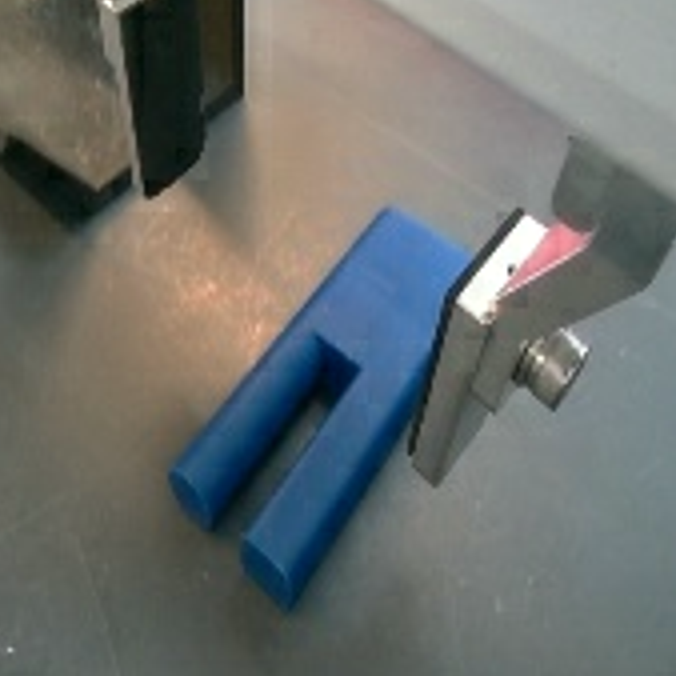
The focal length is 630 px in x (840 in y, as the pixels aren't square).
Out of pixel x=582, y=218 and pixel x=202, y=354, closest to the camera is pixel x=582, y=218.
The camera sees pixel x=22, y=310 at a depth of 189 millimetres.
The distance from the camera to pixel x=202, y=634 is 143 millimetres.
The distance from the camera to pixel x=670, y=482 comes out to 182 millimetres.
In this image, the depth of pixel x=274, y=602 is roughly 149 millimetres.
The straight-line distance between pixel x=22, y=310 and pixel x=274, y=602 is 109 millimetres.
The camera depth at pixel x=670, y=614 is 161 millimetres.
